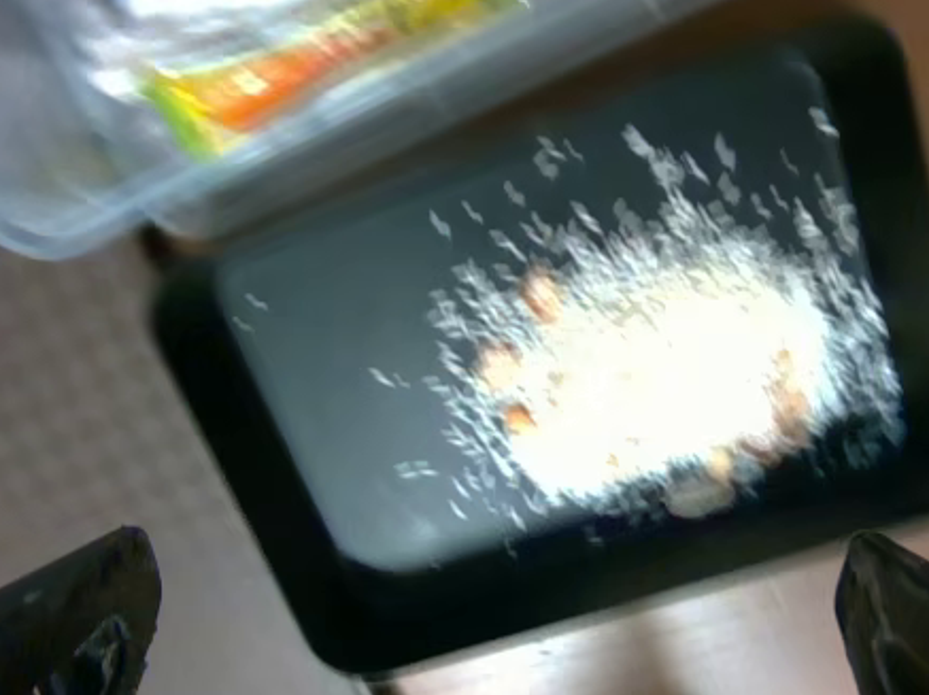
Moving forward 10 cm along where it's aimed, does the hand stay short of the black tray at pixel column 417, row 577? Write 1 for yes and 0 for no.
1

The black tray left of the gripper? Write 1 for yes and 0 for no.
1

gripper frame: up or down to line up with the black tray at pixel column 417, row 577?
down

